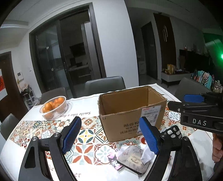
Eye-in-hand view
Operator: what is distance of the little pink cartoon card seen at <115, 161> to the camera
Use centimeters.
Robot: 19.8 cm
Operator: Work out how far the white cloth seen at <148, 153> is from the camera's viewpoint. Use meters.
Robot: 0.195 m
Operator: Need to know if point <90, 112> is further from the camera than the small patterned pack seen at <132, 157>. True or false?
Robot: true
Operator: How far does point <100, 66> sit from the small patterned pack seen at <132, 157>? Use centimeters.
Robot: 148.5 cm
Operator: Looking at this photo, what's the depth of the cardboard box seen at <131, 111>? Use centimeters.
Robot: 23.9 cm
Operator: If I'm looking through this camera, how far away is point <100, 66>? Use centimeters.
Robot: 150.8 cm
